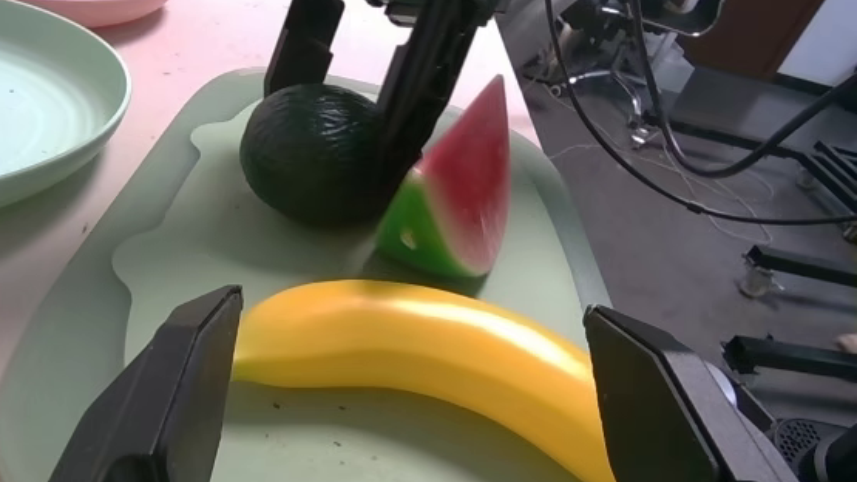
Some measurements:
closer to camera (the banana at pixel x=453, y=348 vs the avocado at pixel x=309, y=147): The banana.
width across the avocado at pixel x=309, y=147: 0.058m.
